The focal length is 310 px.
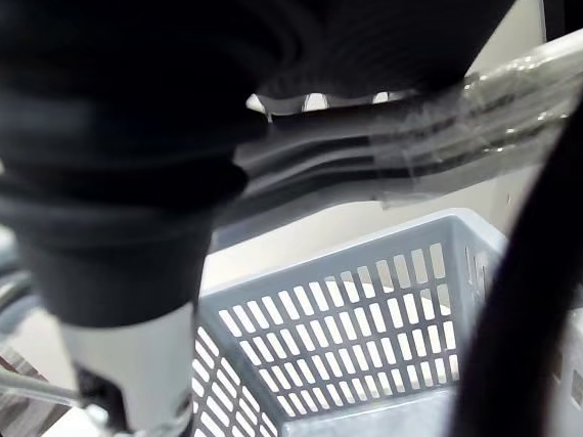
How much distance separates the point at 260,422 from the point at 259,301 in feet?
0.451

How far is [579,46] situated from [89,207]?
0.098 meters

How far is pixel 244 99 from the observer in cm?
6.5

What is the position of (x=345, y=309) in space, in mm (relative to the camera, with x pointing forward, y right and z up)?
(269, 47, -80)

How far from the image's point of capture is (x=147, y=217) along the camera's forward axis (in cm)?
6.5

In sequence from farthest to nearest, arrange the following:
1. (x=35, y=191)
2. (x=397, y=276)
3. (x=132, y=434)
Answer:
1. (x=397, y=276)
2. (x=132, y=434)
3. (x=35, y=191)

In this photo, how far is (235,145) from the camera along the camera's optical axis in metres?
0.063

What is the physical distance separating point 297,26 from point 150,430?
4.50 inches

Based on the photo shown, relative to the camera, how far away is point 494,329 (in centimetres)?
16.3

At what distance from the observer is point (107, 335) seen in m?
0.075

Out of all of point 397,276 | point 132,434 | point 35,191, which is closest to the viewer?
point 35,191

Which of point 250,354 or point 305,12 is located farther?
point 250,354

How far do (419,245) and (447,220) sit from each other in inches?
1.00

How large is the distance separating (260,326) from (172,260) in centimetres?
20.4

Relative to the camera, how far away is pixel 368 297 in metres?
0.265

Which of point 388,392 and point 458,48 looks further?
point 388,392

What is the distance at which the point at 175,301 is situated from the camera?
3.13 inches

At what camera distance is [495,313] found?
0.163 meters

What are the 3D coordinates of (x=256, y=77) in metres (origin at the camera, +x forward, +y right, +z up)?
(0.069, -0.008, 0.030)

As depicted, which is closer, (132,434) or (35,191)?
(35,191)

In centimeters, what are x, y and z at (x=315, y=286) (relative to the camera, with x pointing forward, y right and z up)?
(27.3, 2.2, -6.0)

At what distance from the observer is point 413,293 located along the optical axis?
0.804 ft
